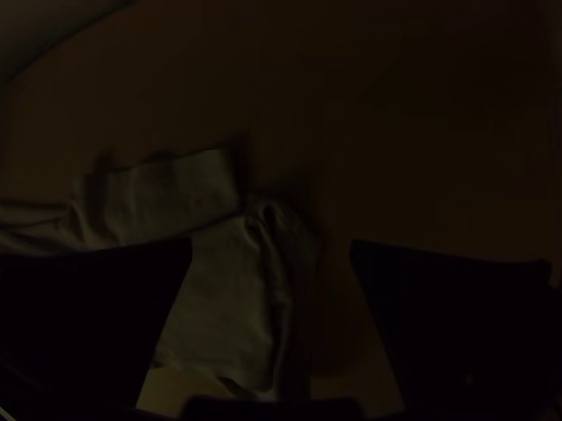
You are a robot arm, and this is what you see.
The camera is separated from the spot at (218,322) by 21.8 cm.
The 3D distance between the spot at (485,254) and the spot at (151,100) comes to 32.6 cm.
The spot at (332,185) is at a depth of 19.4 cm.
